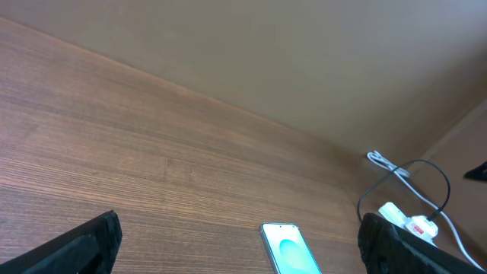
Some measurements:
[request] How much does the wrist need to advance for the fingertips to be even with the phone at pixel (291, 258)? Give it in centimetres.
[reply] 15.1
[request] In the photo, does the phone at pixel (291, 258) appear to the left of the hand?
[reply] No.
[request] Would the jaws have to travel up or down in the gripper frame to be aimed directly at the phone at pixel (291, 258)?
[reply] down
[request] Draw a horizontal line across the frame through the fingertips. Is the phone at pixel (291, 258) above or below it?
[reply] Below.
